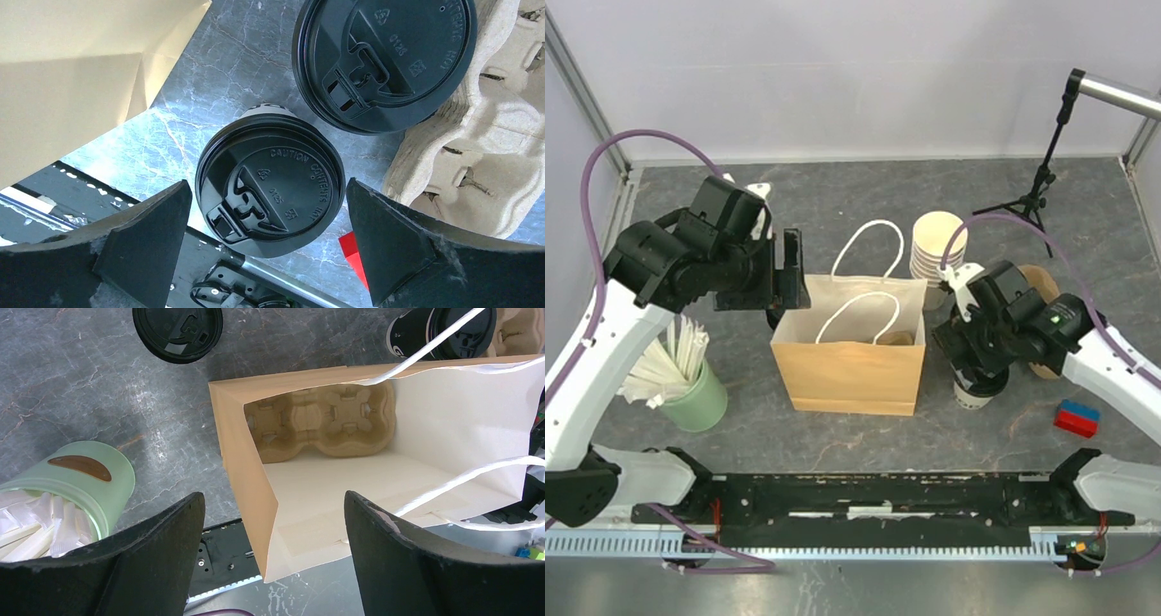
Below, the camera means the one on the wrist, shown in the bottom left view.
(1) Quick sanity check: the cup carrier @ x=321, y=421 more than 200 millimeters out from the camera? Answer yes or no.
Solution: yes
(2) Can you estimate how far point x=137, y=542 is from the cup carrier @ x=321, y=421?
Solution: 305 millimeters
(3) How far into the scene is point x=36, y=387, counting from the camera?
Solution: 328 millimeters
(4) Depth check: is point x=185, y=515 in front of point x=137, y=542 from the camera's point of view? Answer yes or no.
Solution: no
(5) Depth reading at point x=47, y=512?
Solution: 181 millimeters
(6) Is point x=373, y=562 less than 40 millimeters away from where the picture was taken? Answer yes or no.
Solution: no
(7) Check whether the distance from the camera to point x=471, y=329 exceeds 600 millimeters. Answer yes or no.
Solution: no
